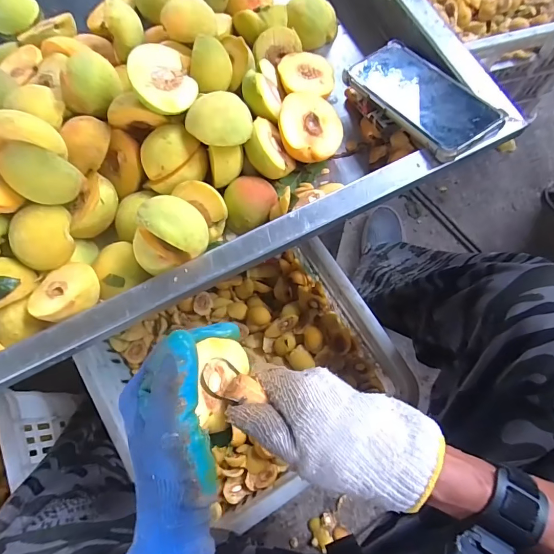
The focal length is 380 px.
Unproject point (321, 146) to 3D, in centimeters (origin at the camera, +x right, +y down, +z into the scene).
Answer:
(4.7, -13.4, 39.5)

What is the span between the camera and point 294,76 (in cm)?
41.9

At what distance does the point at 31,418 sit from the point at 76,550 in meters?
0.312

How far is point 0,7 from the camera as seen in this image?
1.658 feet

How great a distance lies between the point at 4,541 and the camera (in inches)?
11.70

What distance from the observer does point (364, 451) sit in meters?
0.240

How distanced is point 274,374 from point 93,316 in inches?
6.72

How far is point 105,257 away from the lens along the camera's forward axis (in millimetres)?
371

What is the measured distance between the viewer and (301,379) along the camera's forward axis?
264mm

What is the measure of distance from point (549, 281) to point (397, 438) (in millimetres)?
191

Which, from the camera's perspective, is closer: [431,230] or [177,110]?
[177,110]

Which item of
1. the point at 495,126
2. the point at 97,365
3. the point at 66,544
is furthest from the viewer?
the point at 97,365

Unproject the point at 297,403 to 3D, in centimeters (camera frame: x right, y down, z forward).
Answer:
(1.4, 8.7, 25.4)

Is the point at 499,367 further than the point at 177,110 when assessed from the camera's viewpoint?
No

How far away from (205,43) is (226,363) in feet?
0.999

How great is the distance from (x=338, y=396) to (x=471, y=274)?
21.9 cm

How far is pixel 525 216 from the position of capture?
0.806 m

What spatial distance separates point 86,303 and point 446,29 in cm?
44.7

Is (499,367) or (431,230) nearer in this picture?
(499,367)

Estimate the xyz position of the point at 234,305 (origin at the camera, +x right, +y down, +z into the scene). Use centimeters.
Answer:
(-6.8, 4.7, 61.9)

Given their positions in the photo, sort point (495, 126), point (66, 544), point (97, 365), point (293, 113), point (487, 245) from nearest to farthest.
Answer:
point (66, 544) < point (495, 126) < point (293, 113) < point (97, 365) < point (487, 245)

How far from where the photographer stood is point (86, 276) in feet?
1.150

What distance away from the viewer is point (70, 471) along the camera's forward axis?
0.394 metres
